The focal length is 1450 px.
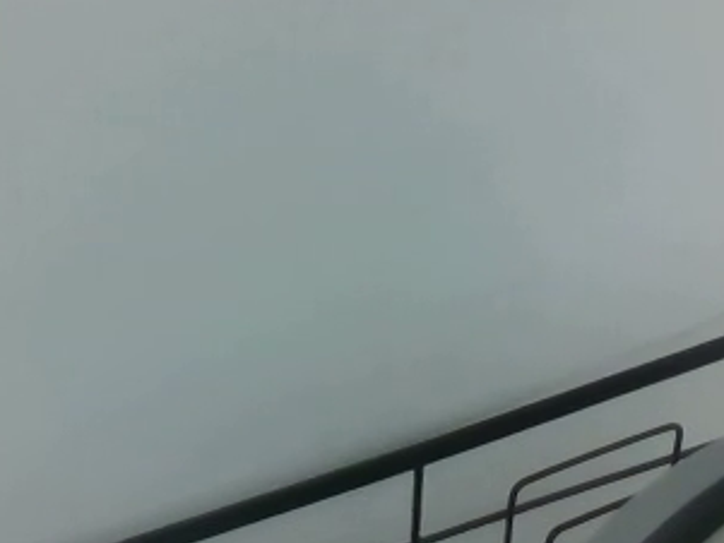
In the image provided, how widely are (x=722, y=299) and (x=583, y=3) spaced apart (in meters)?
0.22

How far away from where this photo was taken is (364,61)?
56.0 centimetres

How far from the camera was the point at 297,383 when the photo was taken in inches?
25.15

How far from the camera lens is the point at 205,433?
62.8 centimetres

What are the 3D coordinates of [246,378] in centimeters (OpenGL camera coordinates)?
(-4.9, -4.6, -62.2)

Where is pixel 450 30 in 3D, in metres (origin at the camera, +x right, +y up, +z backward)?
(0.034, 0.093, -0.573)

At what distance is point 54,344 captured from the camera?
561 millimetres

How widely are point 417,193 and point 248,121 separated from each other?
95 mm

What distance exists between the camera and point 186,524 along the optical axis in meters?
0.58

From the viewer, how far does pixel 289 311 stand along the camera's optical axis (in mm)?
613

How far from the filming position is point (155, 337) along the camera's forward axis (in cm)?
58.4

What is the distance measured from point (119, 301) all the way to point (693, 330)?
0.33 metres

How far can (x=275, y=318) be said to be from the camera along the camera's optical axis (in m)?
0.61

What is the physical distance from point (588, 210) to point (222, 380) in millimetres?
185

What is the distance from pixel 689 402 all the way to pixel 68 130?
38.3 centimetres

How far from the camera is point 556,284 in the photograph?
68.9 centimetres

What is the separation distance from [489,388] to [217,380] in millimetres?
153

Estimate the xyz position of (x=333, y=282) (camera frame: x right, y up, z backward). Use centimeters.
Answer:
(-1.2, -0.5, -61.7)
